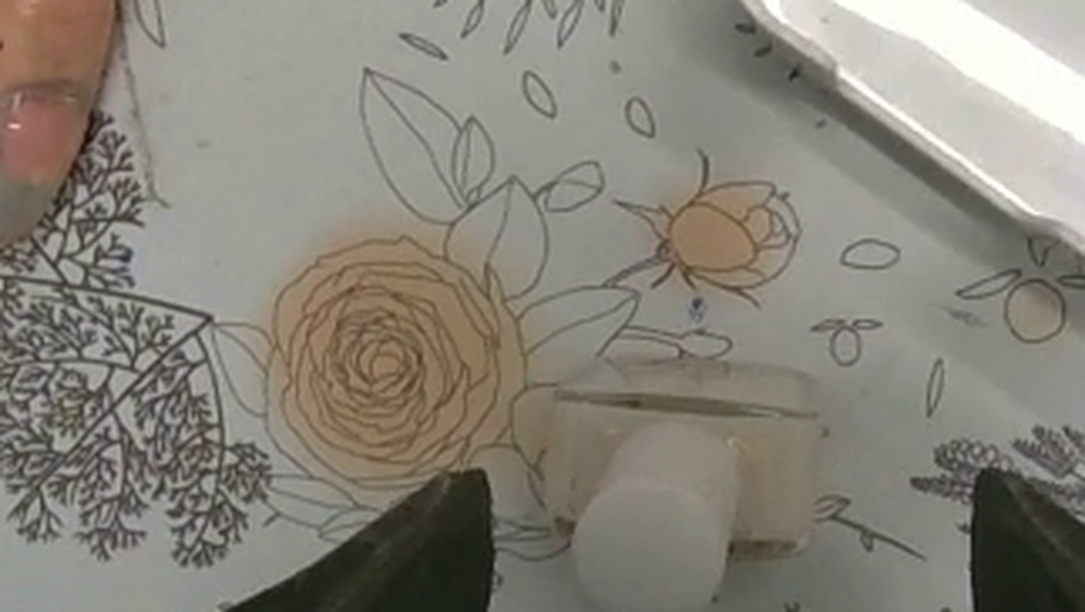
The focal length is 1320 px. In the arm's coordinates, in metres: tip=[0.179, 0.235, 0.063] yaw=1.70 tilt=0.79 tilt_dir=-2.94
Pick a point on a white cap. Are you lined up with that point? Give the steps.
White cap: pixel (653, 536)
Spot straight below the gripper: (727, 504)
Offset right in the image ≈ -0.006 m
Offset up in the image ≈ 0.001 m
Image right, in the arm's axes = (cos(yaw), sin(yaw)) = (cos(1.70), sin(1.70)) = (-0.129, 0.992)
Image up, in the arm's axes = (-sin(yaw), cos(yaw)) = (-0.992, -0.129)
Move = offset right · image right + offset up · image up = -0.006 · (-0.129, 0.992) + 0.001 · (-0.992, -0.129) = (0.000, -0.006) m
Target = tip + move = (0.179, 0.235) + (0.000, -0.006) = (0.179, 0.229) m
Distance to move = √(0.000² + (-0.006)²) = 0.006 m
Lined up (within 0.02 m)? 0.006 < 0.02, so yes
